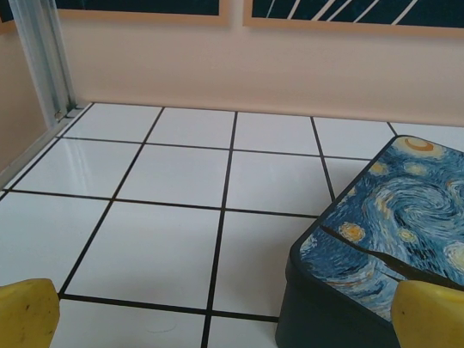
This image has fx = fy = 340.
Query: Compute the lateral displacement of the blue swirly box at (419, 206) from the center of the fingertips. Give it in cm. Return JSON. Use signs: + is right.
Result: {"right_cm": 11.1}
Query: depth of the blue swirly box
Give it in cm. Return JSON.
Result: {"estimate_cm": 19.0}
